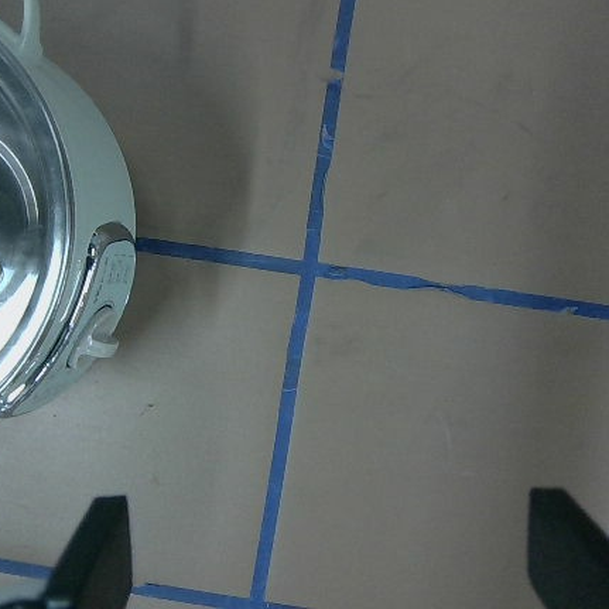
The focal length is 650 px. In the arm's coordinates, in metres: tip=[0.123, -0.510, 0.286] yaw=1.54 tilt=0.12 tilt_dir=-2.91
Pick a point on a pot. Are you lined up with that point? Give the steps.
Pot: pixel (110, 201)
Going straight down, the gripper lands at: (308, 364)
Error right in the picture ≈ -0.110 m
Error up in the picture ≈ 0.103 m
Picture right, in the arm's axes = (cos(yaw), sin(yaw)) = (cos(1.54), sin(1.54)) = (0.031, 1.000)
Picture up, in the arm's axes = (-sin(yaw), cos(yaw)) = (-1.000, 0.031)
Move = error right × picture right + error up × picture up = -0.110 × (0.031, 1.000) + 0.103 × (-1.000, 0.031) = (-0.106, -0.107) m
New position = tip + move = (0.123, -0.510) + (-0.106, -0.107) = (0.017, -0.617) m
Length of the move = √((-0.106)² + (-0.107)²) = 0.151 m
Lined up (within 0.02 m)? 0.151 ≥ 0.02, so no
